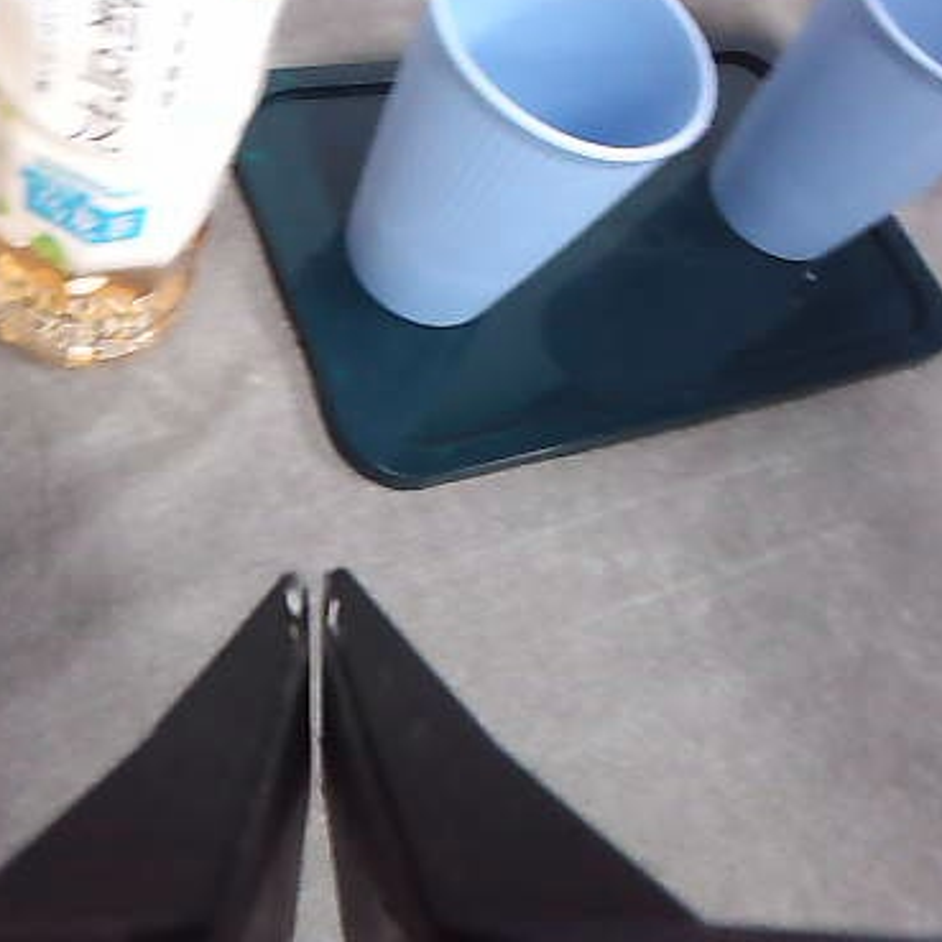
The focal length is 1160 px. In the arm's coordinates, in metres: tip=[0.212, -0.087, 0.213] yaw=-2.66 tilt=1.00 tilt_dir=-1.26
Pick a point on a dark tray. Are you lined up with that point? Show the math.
Dark tray: pixel (657, 328)
Spot straight below the gripper: (118, 926)
Offset right in the image ≈ 0.177 m
Offset up in the image ≈ 0.202 m
Image right, in the arm's axes = (cos(yaw), sin(yaw)) = (cos(-2.66), sin(-2.66)) = (-0.886, -0.463)
Image up, in the arm's axes = (-sin(yaw), cos(yaw)) = (0.463, -0.886)
Move = offset right * image right + offset up * image up = 0.177 * (-0.886, -0.463) + 0.202 * (0.463, -0.886) = (-0.063, -0.261) m
New position = tip + move = (0.212, -0.087) + (-0.063, -0.261) = (0.149, -0.348) m
Length of the move = sqrt((-0.063)^2 + (-0.261)^2) = 0.268 m
Lined up (within 0.02 m)? 0.268 >= 0.02, so no
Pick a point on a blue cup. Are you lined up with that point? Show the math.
Blue cup: pixel (560, 72)
Spot straight below the gripper: (118, 926)
Offset right in the image ≈ 0.108 m
Offset up in the image ≈ 0.235 m
Image right, in the arm's axes = (cos(yaw), sin(yaw)) = (cos(-2.66), sin(-2.66)) = (-0.886, -0.463)
Image up, in the arm's axes = (-sin(yaw), cos(yaw)) = (0.463, -0.886)
Move = offset right * image right + offset up * image up = 0.108 * (-0.886, -0.463) + 0.235 * (0.463, -0.886) = (0.013, -0.258) m
New position = tip + move = (0.212, -0.087) + (0.013, -0.258) = (0.225, -0.345) m
Length of the move = sqrt(0.013^2 + (-0.258)^2) = 0.258 m
Lined up (within 0.02 m)? 0.258 >= 0.02, so no
